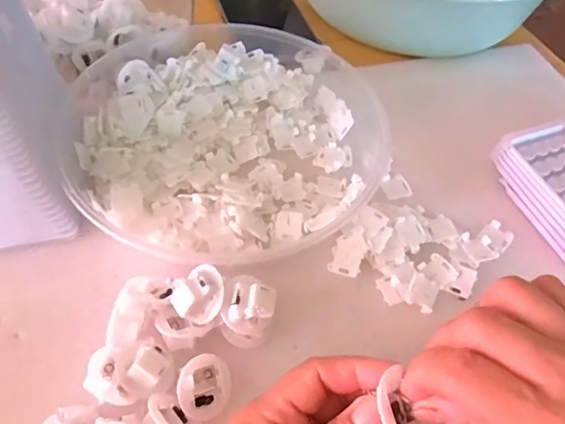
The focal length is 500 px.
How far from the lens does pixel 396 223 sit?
13.11 inches

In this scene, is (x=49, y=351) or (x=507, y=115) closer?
(x=49, y=351)

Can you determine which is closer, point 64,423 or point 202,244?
point 64,423

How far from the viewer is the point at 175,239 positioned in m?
0.32

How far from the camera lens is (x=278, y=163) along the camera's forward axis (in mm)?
370

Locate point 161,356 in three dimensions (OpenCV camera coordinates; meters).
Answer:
(-0.066, 0.078, 0.271)

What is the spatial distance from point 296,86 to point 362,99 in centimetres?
6.1

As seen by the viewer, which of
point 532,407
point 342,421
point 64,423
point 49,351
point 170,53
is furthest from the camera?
point 170,53

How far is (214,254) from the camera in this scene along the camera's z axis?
0.32 metres

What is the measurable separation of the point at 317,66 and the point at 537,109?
205 mm

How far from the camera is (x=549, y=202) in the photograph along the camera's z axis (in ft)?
1.11

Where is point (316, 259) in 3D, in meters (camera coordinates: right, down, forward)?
(0.022, 0.031, 0.329)

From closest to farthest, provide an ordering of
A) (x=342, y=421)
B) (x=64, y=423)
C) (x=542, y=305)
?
(x=542, y=305) → (x=342, y=421) → (x=64, y=423)

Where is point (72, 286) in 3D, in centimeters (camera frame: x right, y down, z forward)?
(-13.1, 4.6, 31.2)

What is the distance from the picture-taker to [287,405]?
22.6cm

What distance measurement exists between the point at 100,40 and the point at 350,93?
210 millimetres

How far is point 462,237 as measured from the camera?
13.43 inches

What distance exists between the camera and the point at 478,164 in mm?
420

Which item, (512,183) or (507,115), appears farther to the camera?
(507,115)

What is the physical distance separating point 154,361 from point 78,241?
111 millimetres

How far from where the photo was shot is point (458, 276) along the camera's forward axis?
32.0cm

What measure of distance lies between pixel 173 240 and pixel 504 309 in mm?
197

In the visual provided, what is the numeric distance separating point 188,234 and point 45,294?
94 millimetres
